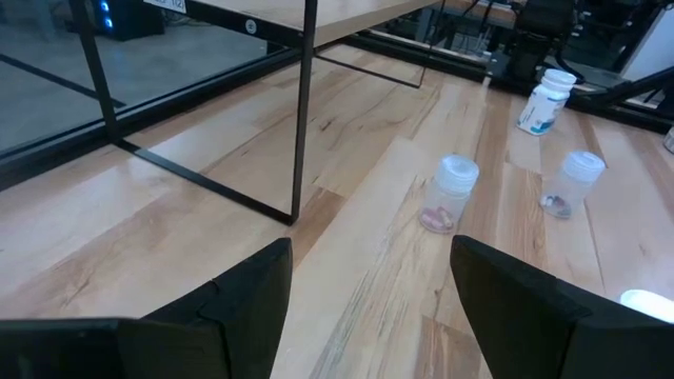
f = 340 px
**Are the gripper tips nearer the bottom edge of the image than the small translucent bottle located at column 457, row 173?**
yes

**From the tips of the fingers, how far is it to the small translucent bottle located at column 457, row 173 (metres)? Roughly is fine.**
0.18

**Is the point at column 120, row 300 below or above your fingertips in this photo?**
below

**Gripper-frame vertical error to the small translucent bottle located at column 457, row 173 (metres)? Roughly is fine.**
0.02 down

